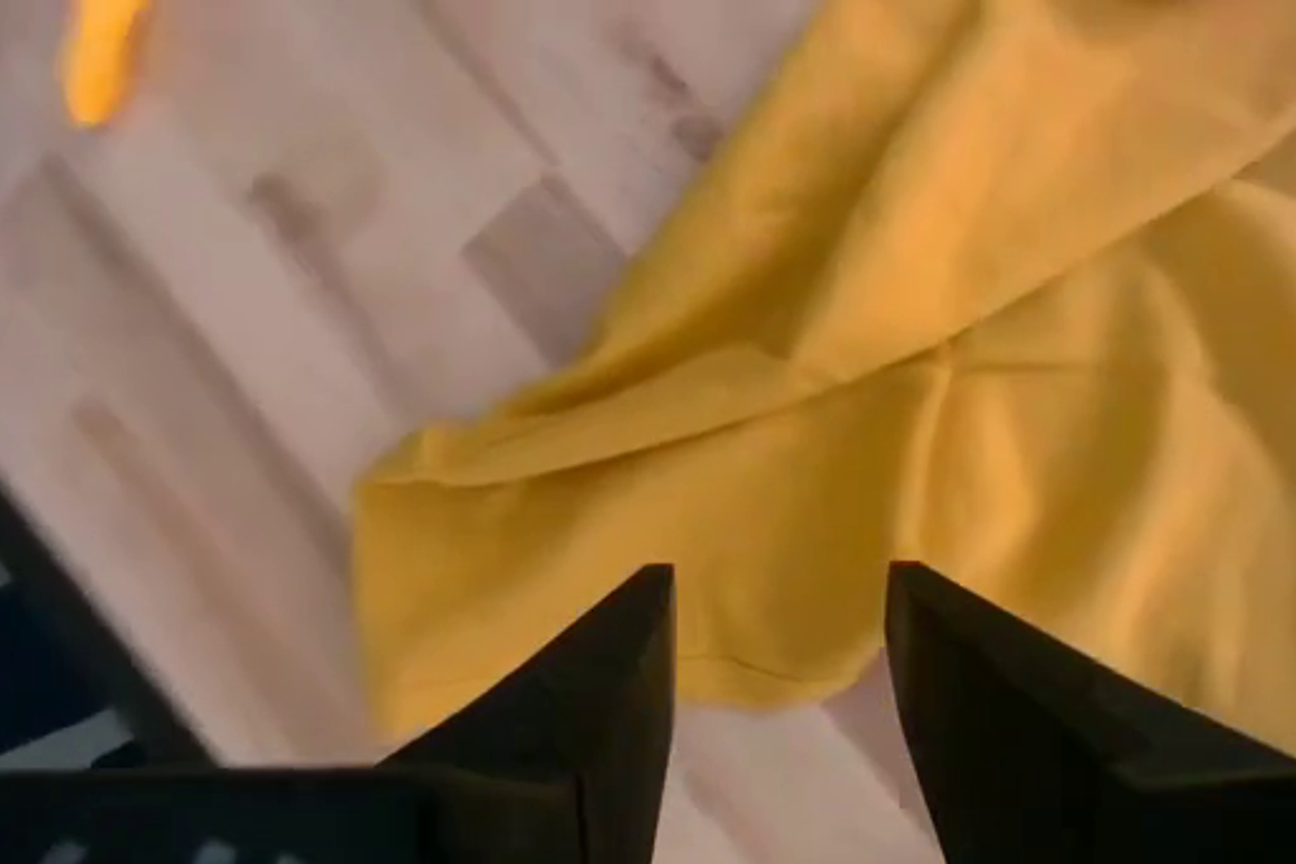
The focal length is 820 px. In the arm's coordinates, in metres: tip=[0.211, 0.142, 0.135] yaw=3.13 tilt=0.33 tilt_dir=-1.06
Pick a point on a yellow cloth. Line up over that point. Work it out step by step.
Yellow cloth: pixel (1026, 380)
Spot straight below the gripper: (827, 484)
Gap right in the image: about 0.057 m
Gap up in the image: about 0.031 m
Image right, in the arm's axes = (cos(yaw), sin(yaw)) = (cos(3.13), sin(3.13)) = (-1.000, 0.012)
Image up, in the arm's axes = (-sin(yaw), cos(yaw)) = (-0.012, -1.000)
Move = gap right * image right + gap up * image up = 0.057 * (-1.000, 0.012) + 0.031 * (-0.012, -1.000) = (-0.057, -0.030) m
Goal = tip + move = (0.211, 0.142) + (-0.057, -0.030) = (0.154, 0.112) m
Length of the move = sqrt((-0.057)^2 + (-0.030)^2) = 0.064 m
Lined up to begin with (within 0.02 m)? 0.064 >= 0.02, so no
